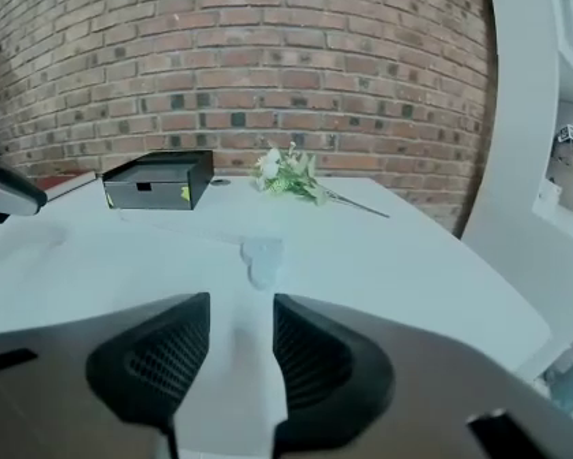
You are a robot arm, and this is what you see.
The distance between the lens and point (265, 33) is 40.5 centimetres.
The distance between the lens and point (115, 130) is 45.9 centimetres.
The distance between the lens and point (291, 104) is 51.8 centimetres.
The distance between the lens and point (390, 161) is 65.0 centimetres.
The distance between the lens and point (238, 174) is 60.1 centimetres.
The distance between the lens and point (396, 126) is 59.1 centimetres.
